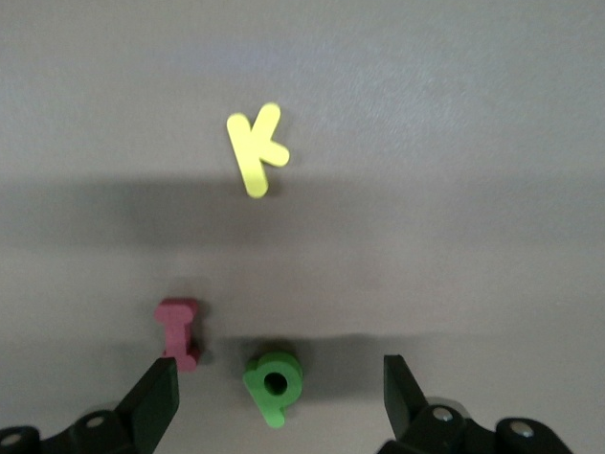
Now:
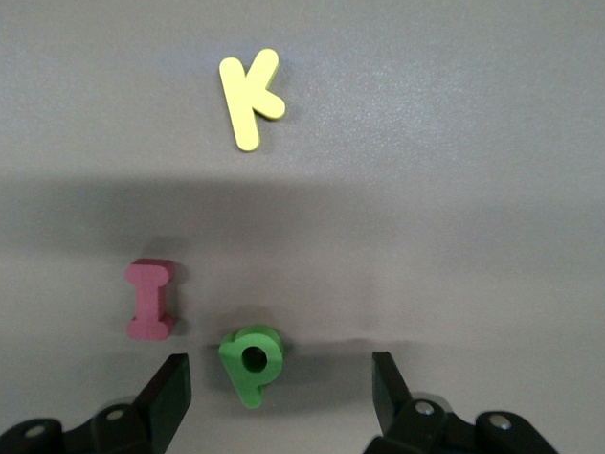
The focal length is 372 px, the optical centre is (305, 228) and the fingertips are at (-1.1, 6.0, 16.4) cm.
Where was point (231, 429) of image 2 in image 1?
[257, 446]
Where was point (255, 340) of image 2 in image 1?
[275, 366]
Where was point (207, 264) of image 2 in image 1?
[227, 298]
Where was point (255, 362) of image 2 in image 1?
[276, 385]
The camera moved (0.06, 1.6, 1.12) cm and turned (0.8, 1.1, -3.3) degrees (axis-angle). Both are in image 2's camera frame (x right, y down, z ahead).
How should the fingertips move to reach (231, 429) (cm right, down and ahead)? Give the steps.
Match in image 1: (257, 446)
Lens distortion: small
Without the rotation = (257, 446) rotated by (-0.8, -1.1, 3.3) degrees = (237, 450)
Parallax in y = 450 - 429 = 21 px
Pixels from centre = 450 - 228 = 222 px
Depth = (focal length * move down - pixels from centre * move ahead) / parallax = (372 * 1.6 - 222 * 1.12) / 21 = (595.2 - 248.64) / 21 = 346.56 / 21 = 16.5 cm
Right of the camera = (x - centre x) * depth / focal length = (231 - 305) * 16.5 / 372 = -3.3 cm
Down from the camera = (y - centre y) * depth / focal length = (429 - 228) * 16.5 / 372 = 8.9 cm
Offset = (right, down, depth) - fingertips = (-3.3, 8.9, 16.5) - (-1.1, 6.0, 16.4) = (-2.2, 2.9, 0.1) cm
If I closed now, would that point be between the fingertips? no
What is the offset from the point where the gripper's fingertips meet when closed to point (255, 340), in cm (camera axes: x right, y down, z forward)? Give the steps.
Match in image 1: (275, 366)
Lens distortion: small
Without the rotation = (275, 366) rotated by (-0.8, -1.1, 3.3) degrees = (260, 370)
Parallax in y = 370 - 340 = 30 px
Pixels from centre = 370 - 228 = 142 px
Depth = (focal length * move down - pixels from centre * move ahead) / parallax = (372 * 1.6 - 142 * 1.12) / 30 = (595.2 - 159.04) / 30 = 436.16 / 30 = 14.5 cm
Right of the camera = (x - centre x) * depth / focal length = (255 - 305) * 14.5 / 372 = -1.9 cm
Down from the camera = (y - centre y) * depth / focal length = (340 - 228) * 14.5 / 372 = 4.4 cm
Offset = (right, down, depth) - fingertips = (-1.9, 4.4, 14.5) - (-1.1, 6.0, 16.4) = (-0.8, -1.6, -1.9) cm
If I closed now, would that point be between the fingertips? no
